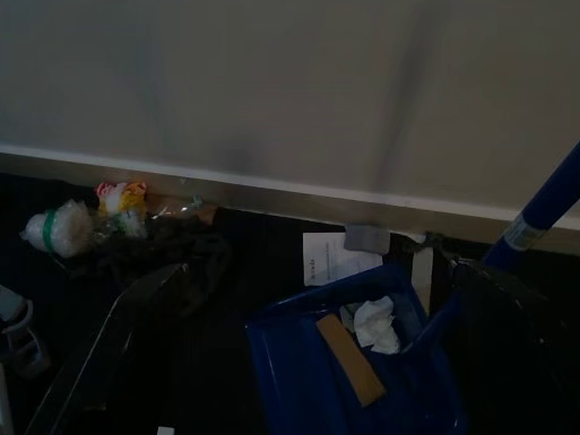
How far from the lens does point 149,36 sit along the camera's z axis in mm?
481

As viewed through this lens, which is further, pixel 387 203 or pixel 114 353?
pixel 387 203

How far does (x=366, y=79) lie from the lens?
48.5cm

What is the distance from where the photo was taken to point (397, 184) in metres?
0.66

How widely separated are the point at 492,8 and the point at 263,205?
18.05 inches

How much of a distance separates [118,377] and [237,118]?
0.54m

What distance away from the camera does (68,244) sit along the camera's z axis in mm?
719

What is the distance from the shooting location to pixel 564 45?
0.41m

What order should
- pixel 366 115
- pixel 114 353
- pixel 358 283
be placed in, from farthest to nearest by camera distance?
1. pixel 358 283
2. pixel 366 115
3. pixel 114 353

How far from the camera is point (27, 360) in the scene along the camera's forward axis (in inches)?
27.17

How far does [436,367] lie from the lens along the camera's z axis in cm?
59.4

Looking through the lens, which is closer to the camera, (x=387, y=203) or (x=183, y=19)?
(x=183, y=19)

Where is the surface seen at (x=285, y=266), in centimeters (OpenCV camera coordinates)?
(-0.9, 7.7, 73.9)

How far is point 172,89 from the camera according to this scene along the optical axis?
0.55 metres

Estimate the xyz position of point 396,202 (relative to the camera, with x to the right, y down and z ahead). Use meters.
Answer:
(0.157, -0.022, 0.688)

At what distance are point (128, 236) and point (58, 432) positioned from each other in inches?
27.84

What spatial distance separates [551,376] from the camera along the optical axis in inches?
2.80

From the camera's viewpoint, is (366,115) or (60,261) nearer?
(366,115)

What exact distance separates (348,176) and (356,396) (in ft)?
1.01

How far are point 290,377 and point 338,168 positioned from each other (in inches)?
12.07

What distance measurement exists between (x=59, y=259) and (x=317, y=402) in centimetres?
47.1

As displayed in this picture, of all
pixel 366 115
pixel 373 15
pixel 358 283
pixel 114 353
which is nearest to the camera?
pixel 114 353

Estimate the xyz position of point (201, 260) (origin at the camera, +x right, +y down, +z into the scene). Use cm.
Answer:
(-14.2, 6.8, 73.3)
